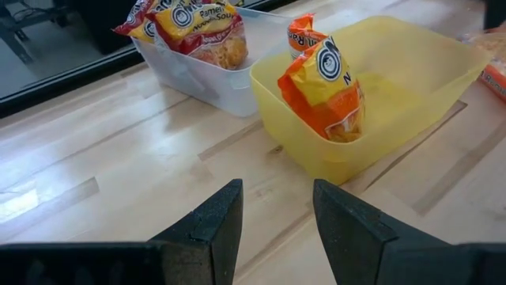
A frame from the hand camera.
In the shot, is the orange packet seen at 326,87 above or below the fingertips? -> above
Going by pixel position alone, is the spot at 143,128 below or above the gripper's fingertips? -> above
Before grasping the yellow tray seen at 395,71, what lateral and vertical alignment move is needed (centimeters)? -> 15.7 right, 3.4 up
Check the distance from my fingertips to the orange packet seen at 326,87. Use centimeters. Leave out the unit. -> 10.1
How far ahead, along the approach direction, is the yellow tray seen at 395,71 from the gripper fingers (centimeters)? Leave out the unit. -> 22.0
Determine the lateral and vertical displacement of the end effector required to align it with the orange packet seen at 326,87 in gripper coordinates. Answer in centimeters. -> 4.0 right, 3.2 up
